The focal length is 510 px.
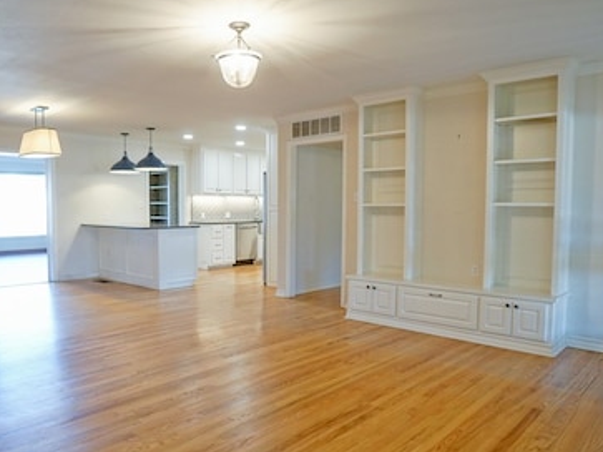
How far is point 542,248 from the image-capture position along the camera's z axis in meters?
5.17

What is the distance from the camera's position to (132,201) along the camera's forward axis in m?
9.50

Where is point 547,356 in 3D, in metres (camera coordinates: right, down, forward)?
(2.10, 1.14, 4.60)

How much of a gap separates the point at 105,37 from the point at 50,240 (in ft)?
18.4

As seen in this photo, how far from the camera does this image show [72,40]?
3.78m

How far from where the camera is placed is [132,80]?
4999 millimetres

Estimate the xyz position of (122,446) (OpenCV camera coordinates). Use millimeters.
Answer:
(-974, 1194, 2608)

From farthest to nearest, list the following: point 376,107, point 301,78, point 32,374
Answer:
point 376,107
point 301,78
point 32,374

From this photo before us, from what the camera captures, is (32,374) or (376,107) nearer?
(32,374)

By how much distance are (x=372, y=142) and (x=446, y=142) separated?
2.99ft

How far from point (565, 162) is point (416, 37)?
191 centimetres

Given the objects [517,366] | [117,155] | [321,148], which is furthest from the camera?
[117,155]

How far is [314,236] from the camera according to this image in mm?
7646

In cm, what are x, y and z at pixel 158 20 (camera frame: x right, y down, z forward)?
(-99, -140, 345)

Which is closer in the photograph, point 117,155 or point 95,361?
point 95,361

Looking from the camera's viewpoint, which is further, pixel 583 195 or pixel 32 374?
pixel 583 195

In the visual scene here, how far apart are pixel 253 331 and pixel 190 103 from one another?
2900 millimetres

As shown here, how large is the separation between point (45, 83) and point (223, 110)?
2.28 m

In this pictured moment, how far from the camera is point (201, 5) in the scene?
3243mm

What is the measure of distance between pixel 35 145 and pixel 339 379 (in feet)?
14.8

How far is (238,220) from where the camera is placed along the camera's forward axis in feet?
36.1

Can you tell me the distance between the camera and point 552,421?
127 inches

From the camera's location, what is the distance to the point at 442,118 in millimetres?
5724
